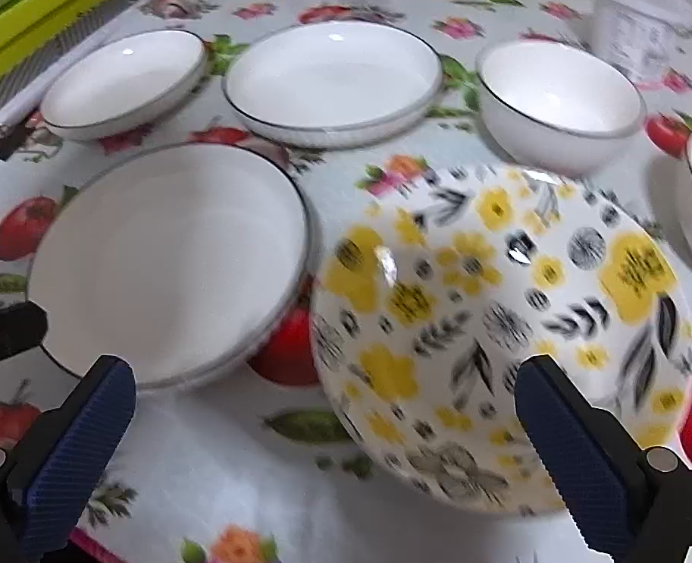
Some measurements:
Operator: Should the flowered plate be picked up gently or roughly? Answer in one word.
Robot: Gently
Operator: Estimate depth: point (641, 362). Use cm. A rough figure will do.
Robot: Roughly 19 centimetres.
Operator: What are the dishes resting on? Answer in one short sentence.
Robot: The dishes are on a tablecloth printed with vegetables and flowers.
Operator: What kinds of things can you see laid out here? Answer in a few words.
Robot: Plates, bowls and a patterned tablecloth
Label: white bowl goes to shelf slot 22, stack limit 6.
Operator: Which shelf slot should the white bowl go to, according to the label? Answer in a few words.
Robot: Shelf slot 22
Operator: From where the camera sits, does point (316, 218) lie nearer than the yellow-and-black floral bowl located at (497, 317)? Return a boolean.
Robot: False
